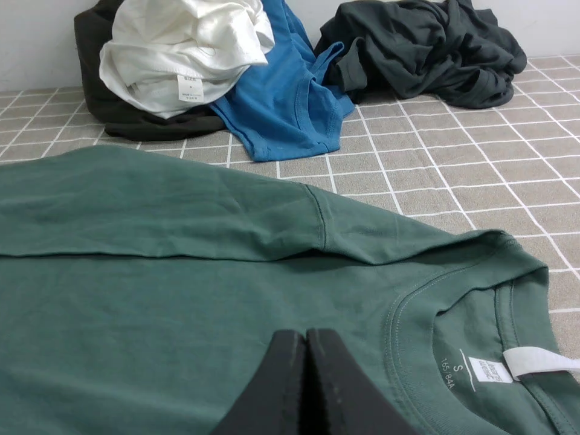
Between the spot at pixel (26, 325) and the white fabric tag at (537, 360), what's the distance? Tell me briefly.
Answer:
Best guess: 30.8 cm.
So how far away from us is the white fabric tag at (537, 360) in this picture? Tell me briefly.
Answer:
Around 29.8 cm.
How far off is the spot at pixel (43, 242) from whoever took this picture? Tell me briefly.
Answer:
43.0 cm or so.
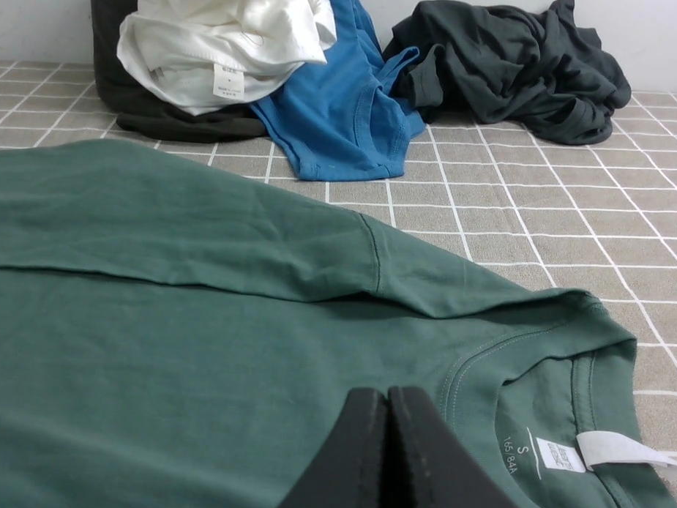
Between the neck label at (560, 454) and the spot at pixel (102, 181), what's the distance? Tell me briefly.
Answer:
Best guess: 36.2 cm.
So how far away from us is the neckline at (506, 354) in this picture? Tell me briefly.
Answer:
Around 35.8 cm.
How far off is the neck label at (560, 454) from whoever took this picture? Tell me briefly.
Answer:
30.4 cm or so.
